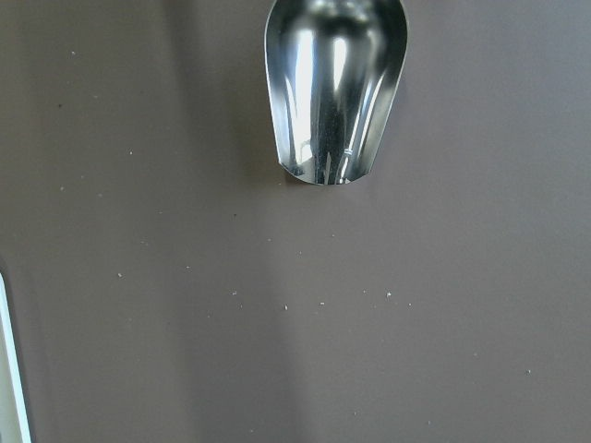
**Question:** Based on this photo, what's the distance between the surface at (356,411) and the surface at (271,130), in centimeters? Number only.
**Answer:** 23.1

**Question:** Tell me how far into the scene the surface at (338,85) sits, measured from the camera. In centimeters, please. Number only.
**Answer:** 30.3

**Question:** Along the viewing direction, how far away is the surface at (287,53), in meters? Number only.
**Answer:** 0.296

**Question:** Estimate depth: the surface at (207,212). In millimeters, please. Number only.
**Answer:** 339

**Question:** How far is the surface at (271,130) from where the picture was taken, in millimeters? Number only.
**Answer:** 332

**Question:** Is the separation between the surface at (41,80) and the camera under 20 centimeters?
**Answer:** no

